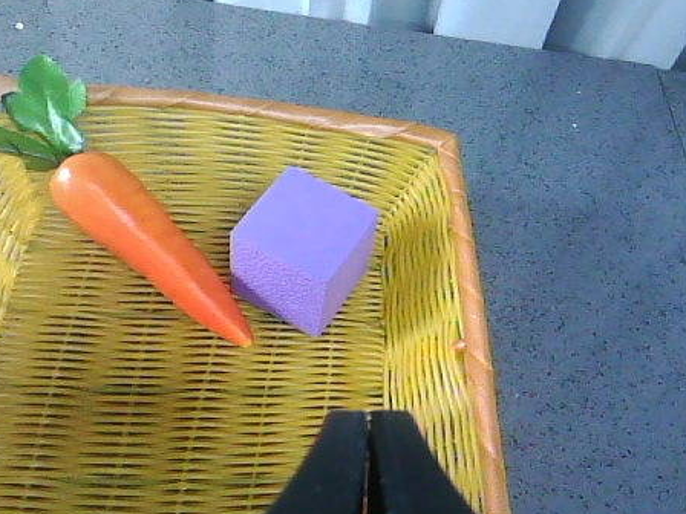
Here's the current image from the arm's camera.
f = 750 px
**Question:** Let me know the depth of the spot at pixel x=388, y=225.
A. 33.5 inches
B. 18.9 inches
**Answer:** B. 18.9 inches

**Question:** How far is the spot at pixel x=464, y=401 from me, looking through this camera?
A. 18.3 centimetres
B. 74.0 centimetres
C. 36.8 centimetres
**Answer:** C. 36.8 centimetres

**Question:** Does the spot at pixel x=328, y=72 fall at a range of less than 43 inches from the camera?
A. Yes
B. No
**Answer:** A. Yes

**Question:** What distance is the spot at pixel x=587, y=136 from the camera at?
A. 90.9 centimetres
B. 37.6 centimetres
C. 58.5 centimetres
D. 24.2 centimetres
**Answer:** C. 58.5 centimetres

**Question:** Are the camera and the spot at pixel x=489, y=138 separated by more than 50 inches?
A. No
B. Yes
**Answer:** A. No

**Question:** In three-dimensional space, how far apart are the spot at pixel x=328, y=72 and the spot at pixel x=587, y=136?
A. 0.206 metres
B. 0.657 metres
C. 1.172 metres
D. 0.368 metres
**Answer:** A. 0.206 metres

